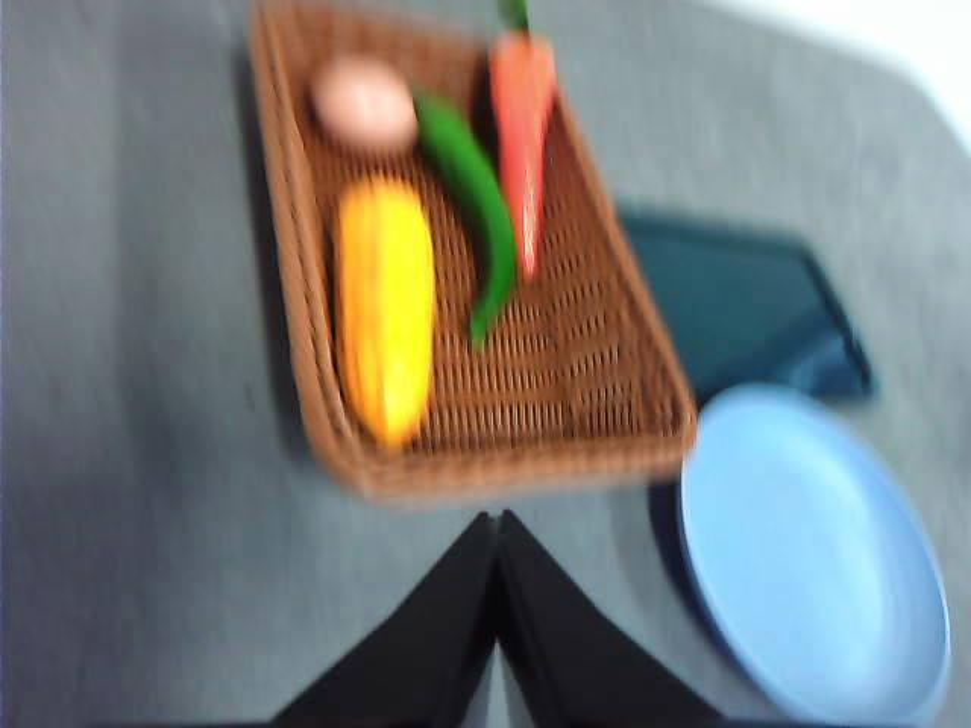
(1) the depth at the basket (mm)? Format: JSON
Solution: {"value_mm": 363}
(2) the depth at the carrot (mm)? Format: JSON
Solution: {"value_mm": 411}
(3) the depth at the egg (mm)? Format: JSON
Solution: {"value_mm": 380}
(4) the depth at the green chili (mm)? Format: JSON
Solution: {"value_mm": 397}
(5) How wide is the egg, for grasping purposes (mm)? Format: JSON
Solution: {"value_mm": 56}
